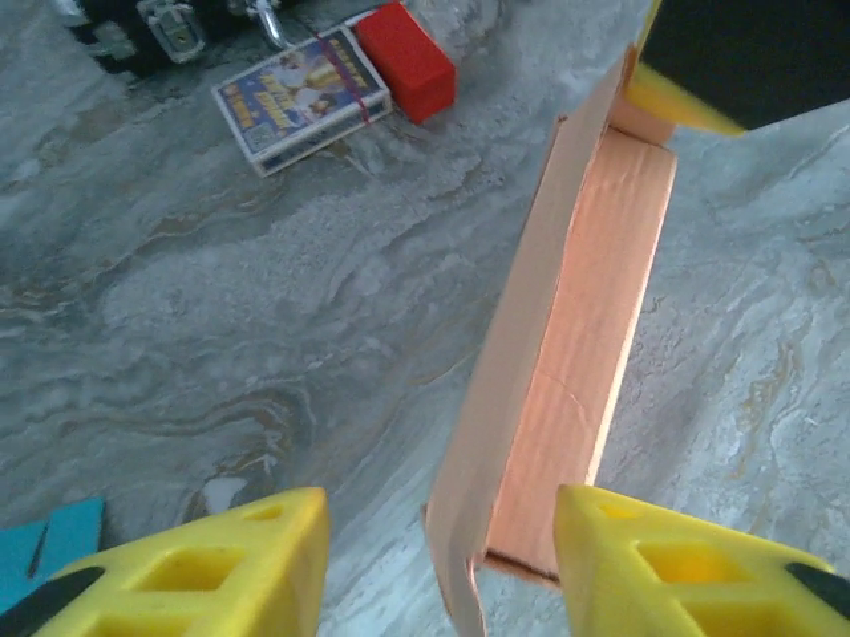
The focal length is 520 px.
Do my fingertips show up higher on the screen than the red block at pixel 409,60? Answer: No.
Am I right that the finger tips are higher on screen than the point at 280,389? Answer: No.
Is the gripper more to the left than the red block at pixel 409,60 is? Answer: no
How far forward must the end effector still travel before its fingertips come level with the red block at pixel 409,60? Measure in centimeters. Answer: Looking down the gripper's axis, the fingertips are behind the red block at pixel 409,60 by 25.1 centimeters.
